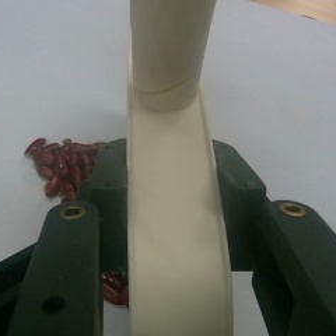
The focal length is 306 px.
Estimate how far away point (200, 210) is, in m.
0.080
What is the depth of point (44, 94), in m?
0.222
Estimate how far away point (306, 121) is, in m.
0.220
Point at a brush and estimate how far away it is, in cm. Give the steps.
Location: (175, 210)
Opposite edges: (127, 170), (214, 166)
Apparent size = √((214 − 127)² + (170 − 166)²) = 87 px
Real size ≈ 2.4 cm
Depth = focal length × real size / apparent size = 306 × 2.4 / 87 = 8.4 cm
